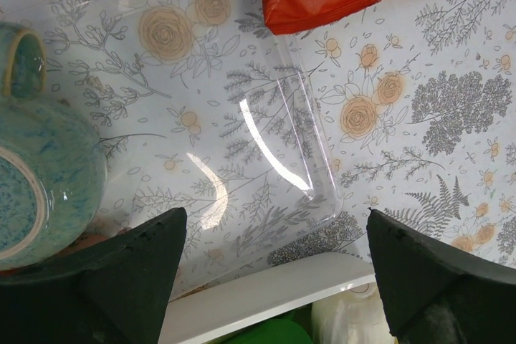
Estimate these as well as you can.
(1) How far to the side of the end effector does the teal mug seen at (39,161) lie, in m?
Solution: About 0.124 meters left.
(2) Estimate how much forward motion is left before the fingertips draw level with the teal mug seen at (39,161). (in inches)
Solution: Around 1.1 inches to go.
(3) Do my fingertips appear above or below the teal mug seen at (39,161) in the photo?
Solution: The fingertips appear below the teal mug seen at (39,161) in the photo.
